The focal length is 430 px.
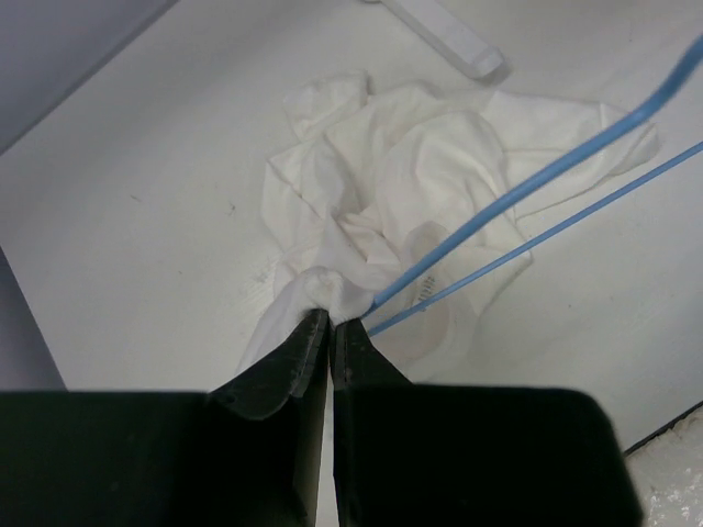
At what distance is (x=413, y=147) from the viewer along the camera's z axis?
41.2 centimetres

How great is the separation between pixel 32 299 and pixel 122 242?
0.472ft

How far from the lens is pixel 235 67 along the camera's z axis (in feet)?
1.672

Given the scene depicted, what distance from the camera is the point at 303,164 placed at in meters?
0.441

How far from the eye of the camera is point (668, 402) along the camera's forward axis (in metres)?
0.357

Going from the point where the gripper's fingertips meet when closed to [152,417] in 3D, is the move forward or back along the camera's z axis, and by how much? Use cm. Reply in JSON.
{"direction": "back", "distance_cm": 11.4}

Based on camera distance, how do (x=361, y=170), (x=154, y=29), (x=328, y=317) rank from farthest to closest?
(x=154, y=29) > (x=361, y=170) > (x=328, y=317)

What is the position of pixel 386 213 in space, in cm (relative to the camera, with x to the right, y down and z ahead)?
(3.7, -5.4, 41.4)

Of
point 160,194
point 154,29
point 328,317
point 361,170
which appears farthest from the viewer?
point 154,29

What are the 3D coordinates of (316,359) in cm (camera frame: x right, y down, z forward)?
(-0.7, 2.2, 10.5)

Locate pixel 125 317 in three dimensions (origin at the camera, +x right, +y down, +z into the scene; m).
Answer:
(-0.256, 0.055, 0.493)

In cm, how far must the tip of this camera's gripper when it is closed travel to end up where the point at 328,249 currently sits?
26.2

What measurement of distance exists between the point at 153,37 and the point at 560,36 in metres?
0.484

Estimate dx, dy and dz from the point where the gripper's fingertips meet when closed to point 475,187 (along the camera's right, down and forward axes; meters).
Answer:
(0.124, -0.094, 0.248)

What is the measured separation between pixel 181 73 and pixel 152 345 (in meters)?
0.332

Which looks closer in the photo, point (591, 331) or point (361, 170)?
point (591, 331)

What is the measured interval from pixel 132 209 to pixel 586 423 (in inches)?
22.12

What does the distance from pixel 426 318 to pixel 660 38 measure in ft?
1.133

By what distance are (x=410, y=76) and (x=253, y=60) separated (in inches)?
7.46

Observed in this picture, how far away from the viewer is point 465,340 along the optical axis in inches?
15.75

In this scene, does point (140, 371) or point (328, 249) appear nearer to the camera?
point (328, 249)

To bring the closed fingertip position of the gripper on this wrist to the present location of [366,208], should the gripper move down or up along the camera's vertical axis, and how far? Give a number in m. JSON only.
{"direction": "up", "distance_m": 0.079}

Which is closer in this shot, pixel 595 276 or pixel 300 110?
pixel 595 276

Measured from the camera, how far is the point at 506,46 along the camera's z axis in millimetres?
436

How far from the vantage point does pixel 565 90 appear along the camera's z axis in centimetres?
41.6

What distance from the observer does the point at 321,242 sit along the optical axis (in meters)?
0.421

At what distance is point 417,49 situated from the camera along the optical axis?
0.458 m
